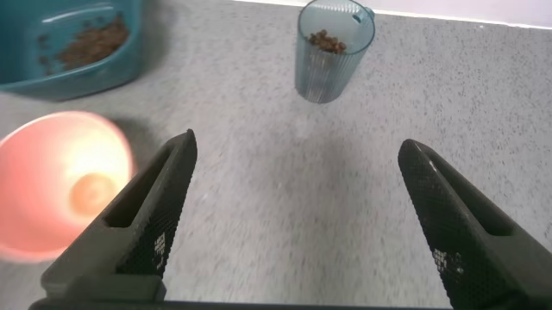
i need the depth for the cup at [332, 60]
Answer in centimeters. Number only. 29.9
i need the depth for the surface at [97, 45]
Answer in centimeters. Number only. 40.7
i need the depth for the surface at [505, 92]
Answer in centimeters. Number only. 40.8
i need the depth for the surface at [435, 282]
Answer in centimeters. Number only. 31.3
